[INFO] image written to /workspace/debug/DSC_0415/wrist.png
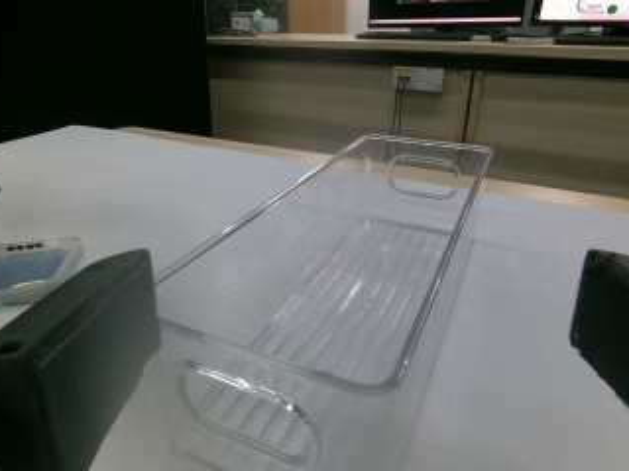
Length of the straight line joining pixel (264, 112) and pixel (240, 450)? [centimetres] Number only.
168.5
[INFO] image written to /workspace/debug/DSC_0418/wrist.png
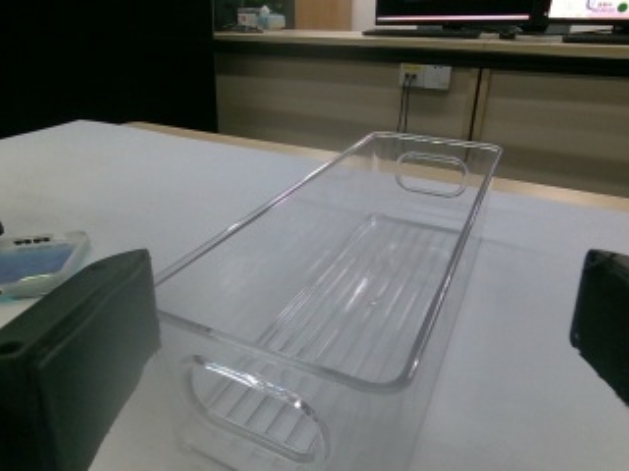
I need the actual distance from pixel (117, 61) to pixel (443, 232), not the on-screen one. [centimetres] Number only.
117.7
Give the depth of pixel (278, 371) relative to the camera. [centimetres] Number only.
12.8
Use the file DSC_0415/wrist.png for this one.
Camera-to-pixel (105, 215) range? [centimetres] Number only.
39.3
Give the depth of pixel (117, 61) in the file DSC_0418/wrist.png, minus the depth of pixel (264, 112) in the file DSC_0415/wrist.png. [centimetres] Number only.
-55.3
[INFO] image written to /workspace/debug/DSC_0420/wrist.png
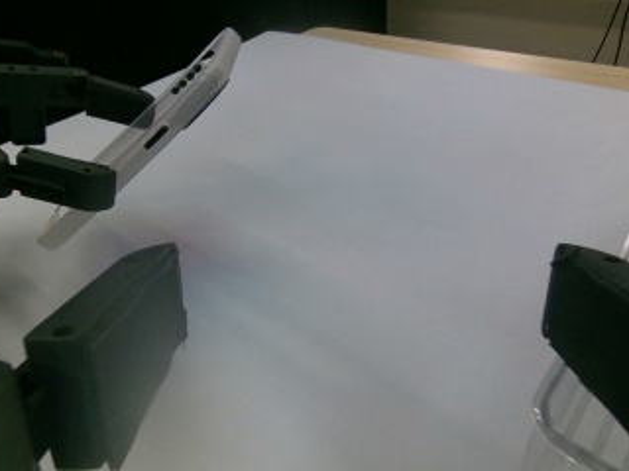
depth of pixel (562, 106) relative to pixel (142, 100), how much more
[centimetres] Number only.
9.1
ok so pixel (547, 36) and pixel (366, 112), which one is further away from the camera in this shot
pixel (547, 36)
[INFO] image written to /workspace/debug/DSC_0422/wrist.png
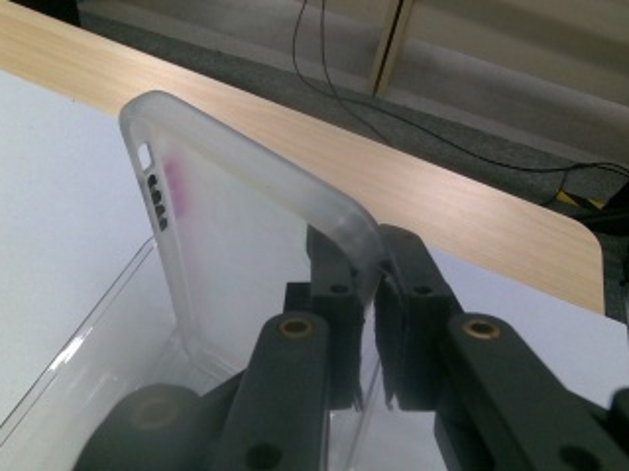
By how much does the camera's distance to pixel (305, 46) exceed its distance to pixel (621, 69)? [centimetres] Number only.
37.6
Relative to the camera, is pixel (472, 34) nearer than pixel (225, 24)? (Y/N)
Y
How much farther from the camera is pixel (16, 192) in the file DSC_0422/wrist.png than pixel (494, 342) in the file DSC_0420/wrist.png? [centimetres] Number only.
5.1
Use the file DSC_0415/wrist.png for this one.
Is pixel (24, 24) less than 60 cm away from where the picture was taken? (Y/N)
N
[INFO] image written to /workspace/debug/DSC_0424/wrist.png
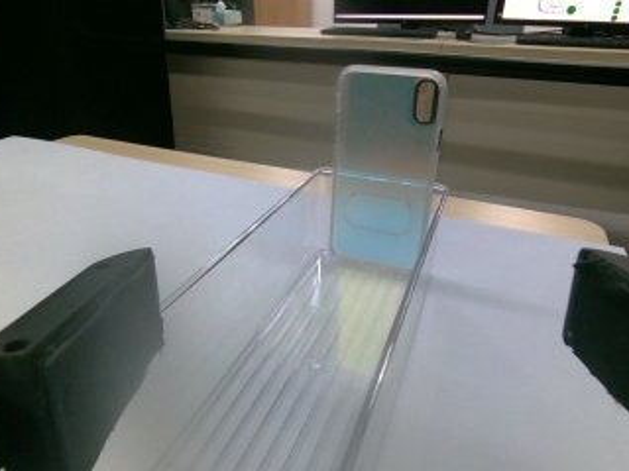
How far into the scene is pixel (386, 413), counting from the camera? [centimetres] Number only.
22.0
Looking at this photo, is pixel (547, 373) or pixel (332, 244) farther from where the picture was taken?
pixel (332, 244)
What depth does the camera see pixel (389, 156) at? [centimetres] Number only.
29.9
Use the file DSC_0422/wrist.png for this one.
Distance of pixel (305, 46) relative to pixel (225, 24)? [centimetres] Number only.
33.3
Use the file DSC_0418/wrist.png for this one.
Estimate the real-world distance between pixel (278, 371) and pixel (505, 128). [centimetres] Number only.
150.7
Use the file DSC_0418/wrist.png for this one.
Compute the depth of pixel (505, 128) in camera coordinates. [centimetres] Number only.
142.3
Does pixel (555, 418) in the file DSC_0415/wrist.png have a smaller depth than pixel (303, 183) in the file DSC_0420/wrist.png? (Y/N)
Y
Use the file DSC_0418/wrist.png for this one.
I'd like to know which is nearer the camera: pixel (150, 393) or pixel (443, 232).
pixel (150, 393)
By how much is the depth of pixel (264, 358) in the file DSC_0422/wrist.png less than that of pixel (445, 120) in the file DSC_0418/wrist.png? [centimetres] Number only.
142.7
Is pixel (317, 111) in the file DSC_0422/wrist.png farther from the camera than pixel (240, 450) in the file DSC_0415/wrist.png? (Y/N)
Y
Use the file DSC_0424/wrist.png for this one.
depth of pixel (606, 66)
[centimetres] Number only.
91.9
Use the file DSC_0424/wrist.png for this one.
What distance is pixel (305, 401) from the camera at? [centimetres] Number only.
23.0
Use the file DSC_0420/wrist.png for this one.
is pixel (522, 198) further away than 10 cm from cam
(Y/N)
Y
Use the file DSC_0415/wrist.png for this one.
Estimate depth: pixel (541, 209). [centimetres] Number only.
38.3
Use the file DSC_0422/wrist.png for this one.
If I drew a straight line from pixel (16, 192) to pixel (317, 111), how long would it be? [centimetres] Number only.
132.0
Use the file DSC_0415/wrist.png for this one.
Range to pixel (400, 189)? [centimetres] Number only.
34.8
